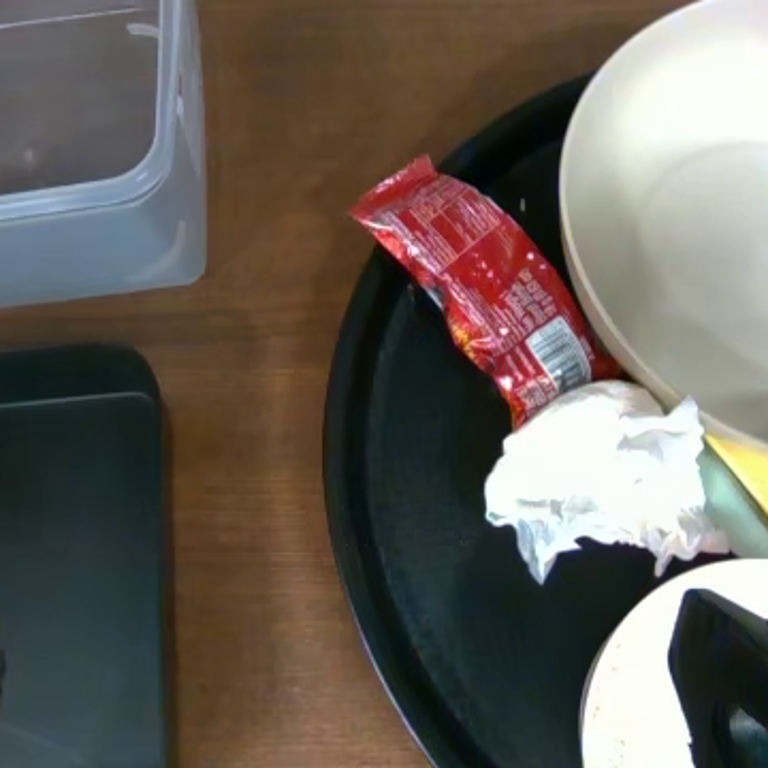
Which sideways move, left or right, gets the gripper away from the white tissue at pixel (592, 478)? left
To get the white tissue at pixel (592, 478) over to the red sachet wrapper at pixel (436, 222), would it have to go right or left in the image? left
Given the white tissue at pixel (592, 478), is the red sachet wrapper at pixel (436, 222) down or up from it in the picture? up
